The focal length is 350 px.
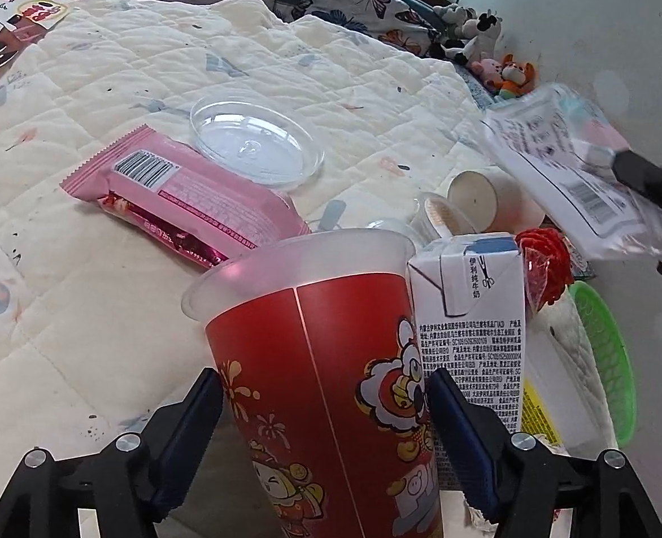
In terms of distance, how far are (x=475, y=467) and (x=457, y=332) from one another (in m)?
0.049

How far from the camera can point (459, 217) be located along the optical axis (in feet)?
0.789

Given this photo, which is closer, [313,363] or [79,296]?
[313,363]

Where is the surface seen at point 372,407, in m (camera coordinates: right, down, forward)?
(0.011, 0.037, 0.088)

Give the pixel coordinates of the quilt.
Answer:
(13, 295)

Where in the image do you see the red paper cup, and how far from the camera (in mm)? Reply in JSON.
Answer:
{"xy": [323, 408], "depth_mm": 85}

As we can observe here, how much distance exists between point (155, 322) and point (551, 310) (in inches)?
13.14

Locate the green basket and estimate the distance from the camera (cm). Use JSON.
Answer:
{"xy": [606, 351], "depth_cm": 47.5}

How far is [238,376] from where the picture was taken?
0.093 meters

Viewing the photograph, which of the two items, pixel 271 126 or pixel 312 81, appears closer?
pixel 271 126

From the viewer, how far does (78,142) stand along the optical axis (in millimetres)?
173

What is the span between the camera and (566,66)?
38.96 inches

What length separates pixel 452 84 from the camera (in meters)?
0.499

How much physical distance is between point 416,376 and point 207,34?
390 mm

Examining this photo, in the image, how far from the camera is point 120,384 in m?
0.122

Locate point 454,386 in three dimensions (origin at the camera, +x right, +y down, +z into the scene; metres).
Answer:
(0.037, 0.035, 0.096)

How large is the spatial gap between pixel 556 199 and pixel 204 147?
0.206m

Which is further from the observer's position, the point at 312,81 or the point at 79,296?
the point at 312,81

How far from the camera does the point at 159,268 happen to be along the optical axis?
0.517ft

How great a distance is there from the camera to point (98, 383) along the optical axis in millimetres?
117
